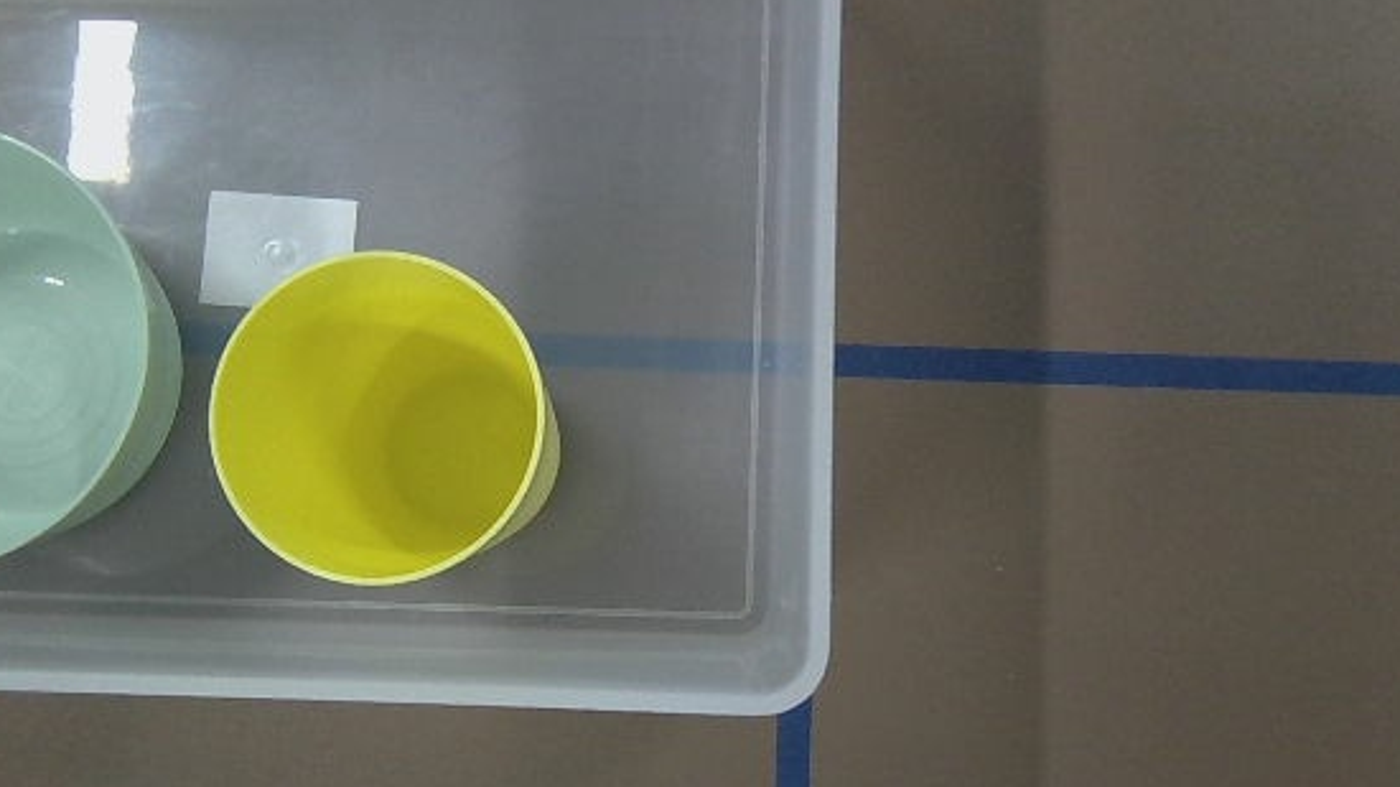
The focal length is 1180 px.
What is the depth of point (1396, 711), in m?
0.350
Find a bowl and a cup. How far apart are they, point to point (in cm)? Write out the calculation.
Bowl: at (16, 383), depth ≈ 35.5 cm
Cup: at (380, 416), depth ≈ 33.8 cm
Difference across the image ≈ 11.5 cm
Depth difference = 35.5 - 33.8 = 1.7 cm
Straight-line distance = √(difference across the image² + depth difference²) = √(11.5² + 1.7²) = 11.6 cm
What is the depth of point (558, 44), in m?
0.359
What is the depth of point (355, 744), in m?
0.349
